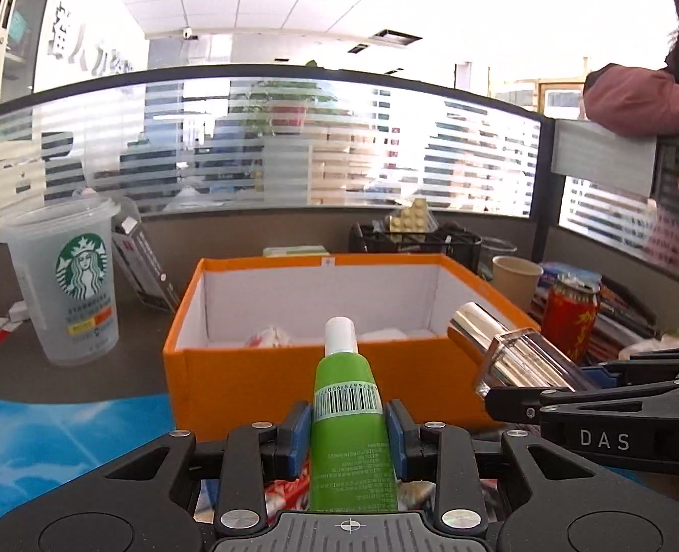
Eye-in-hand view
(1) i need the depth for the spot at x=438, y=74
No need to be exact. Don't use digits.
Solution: Five hundred one centimetres
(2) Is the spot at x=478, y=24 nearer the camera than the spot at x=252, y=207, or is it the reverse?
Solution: The spot at x=252, y=207
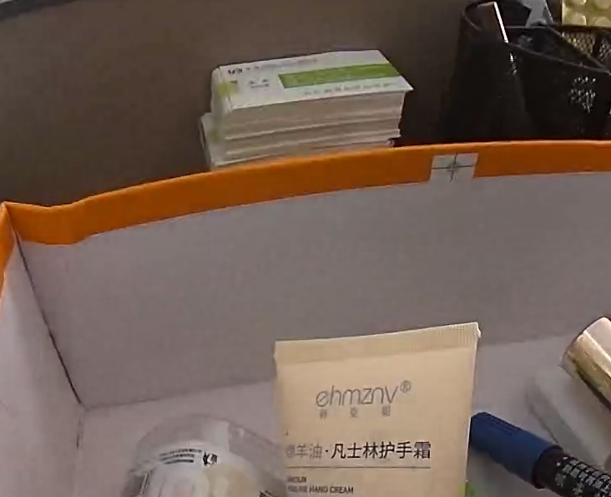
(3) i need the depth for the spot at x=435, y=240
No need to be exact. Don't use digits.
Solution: Twenty-one centimetres
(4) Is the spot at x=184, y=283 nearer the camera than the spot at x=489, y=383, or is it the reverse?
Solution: The spot at x=184, y=283
